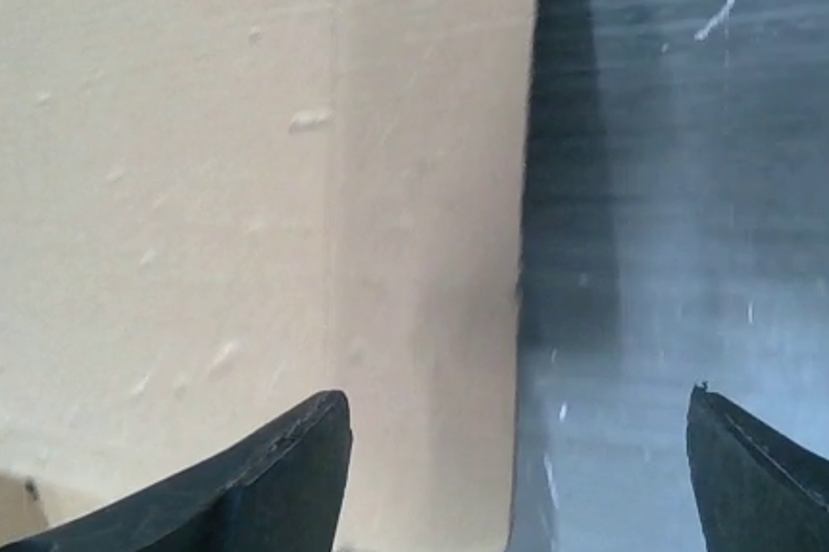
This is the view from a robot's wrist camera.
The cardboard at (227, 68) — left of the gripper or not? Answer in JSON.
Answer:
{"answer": true}
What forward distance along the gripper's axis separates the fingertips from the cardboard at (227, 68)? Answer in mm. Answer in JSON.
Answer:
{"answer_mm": 100}
